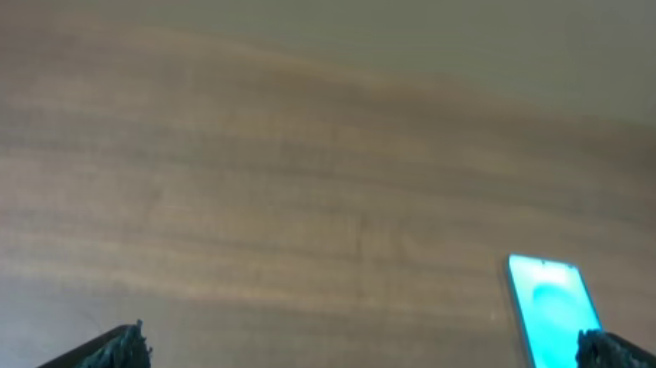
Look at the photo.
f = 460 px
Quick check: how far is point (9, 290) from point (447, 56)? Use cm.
52.7 cm

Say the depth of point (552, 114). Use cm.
63.2 cm

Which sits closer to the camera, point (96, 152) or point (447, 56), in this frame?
Point (96, 152)

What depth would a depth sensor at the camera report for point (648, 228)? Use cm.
47.2 cm

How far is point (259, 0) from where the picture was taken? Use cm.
56.9 cm

